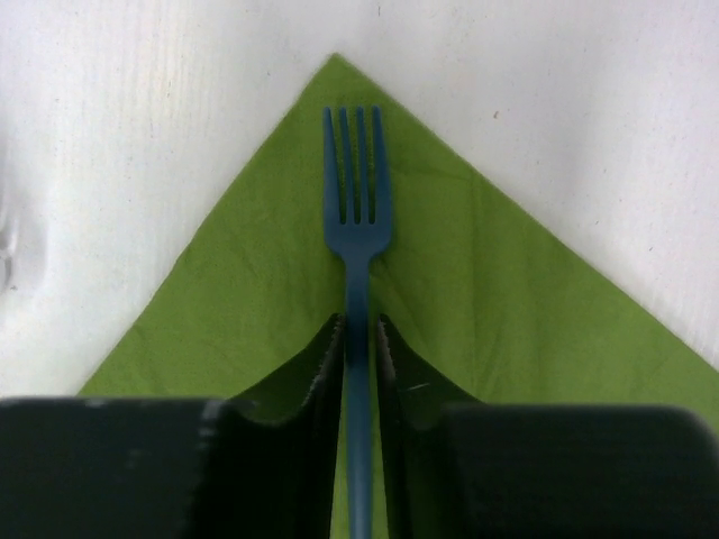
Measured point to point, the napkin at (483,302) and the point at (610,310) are 4 centimeters apart.
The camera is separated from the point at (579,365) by 15 centimeters.
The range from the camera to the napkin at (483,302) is 15 centimeters.
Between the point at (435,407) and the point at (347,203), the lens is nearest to the point at (435,407).
